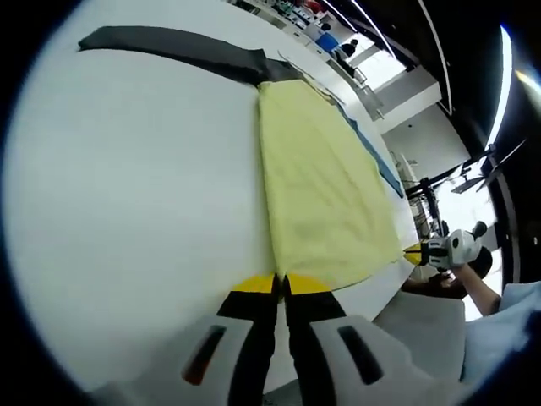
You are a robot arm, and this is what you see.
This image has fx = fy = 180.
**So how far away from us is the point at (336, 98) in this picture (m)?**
0.471

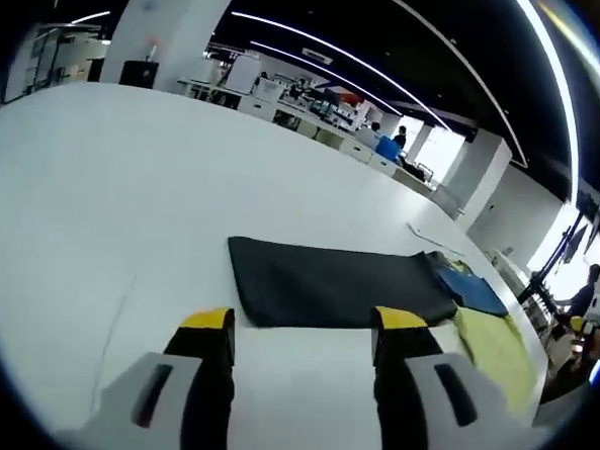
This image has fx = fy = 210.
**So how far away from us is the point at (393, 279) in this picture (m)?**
0.259

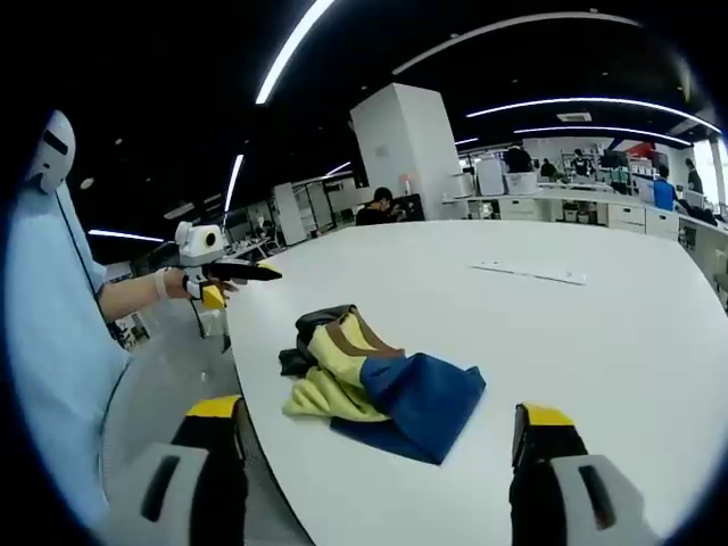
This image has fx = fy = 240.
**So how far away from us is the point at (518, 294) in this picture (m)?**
0.402

